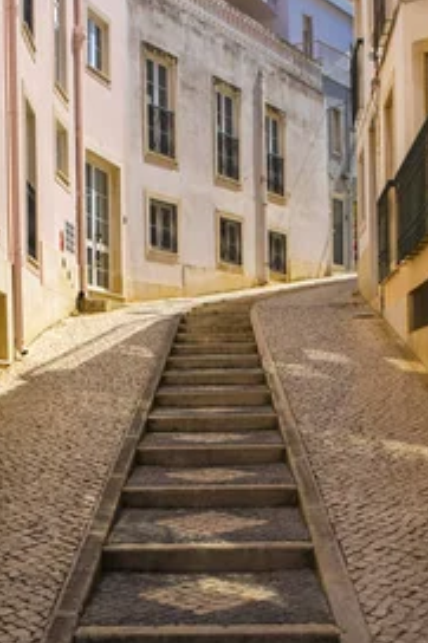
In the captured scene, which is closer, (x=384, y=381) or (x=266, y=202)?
(x=384, y=381)

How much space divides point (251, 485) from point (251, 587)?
4.75ft

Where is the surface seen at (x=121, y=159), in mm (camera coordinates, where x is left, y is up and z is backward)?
(1805, 3107, -18779)

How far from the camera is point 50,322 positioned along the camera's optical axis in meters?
13.0

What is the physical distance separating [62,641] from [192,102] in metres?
19.4

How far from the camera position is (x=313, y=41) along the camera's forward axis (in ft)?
112

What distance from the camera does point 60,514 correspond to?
214 inches

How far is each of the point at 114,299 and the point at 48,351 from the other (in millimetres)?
6822

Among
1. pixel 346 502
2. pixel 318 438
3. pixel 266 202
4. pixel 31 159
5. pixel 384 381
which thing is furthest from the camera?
pixel 266 202

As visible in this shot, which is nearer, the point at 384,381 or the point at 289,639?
the point at 289,639

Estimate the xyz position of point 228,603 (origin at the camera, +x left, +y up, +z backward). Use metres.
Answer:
(-0.07, -1.34, -4.31)

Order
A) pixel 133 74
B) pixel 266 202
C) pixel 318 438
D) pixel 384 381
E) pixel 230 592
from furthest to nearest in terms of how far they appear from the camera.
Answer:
1. pixel 266 202
2. pixel 133 74
3. pixel 384 381
4. pixel 318 438
5. pixel 230 592

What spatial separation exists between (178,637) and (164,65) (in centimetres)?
1886

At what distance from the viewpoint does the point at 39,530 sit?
5152mm

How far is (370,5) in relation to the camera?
15.6m

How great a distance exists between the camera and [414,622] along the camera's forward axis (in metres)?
3.91

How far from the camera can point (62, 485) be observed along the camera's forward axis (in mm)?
5974

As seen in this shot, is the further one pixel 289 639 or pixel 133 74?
pixel 133 74

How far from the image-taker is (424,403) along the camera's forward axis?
8206mm

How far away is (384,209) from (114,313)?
178 inches

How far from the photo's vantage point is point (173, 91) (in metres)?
21.6

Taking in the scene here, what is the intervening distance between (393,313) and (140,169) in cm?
882

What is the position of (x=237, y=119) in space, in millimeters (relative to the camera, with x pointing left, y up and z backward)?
(-579, 4967, -24214)
